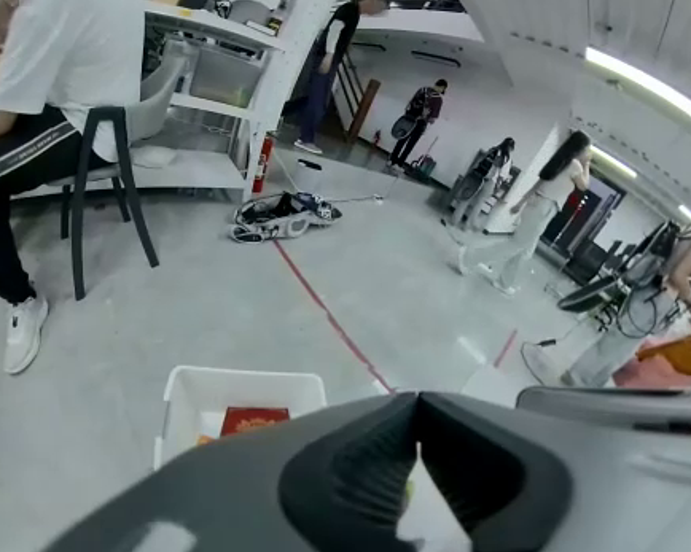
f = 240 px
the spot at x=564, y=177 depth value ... 1.26 m.
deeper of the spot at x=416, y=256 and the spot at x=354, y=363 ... The spot at x=416, y=256.
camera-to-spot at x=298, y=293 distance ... 1.12 m.
